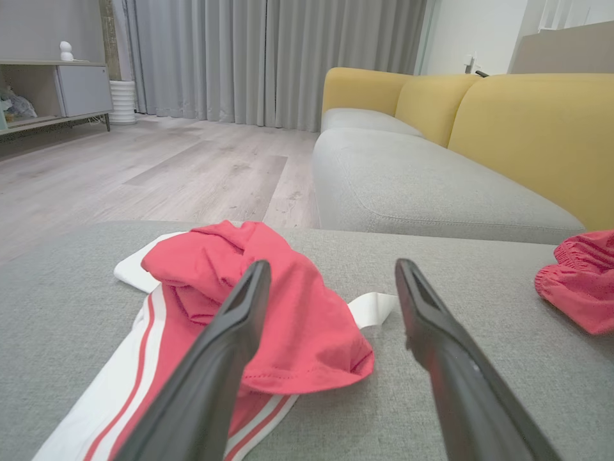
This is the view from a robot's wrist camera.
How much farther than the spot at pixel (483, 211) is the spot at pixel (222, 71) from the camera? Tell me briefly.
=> Estimated 2.73 m.
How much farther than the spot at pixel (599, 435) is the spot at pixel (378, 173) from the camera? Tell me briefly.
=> Estimated 0.62 m.
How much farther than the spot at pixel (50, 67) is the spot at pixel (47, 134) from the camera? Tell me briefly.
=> Estimated 0.35 m.
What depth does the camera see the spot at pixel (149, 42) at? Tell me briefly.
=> Approximately 3.26 m.
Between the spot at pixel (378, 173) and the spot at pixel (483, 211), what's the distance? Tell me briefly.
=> I get 0.26 m.
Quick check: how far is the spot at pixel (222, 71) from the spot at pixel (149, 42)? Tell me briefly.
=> My estimate is 0.74 m.
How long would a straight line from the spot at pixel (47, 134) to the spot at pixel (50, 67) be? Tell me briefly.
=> Estimated: 0.55 m.
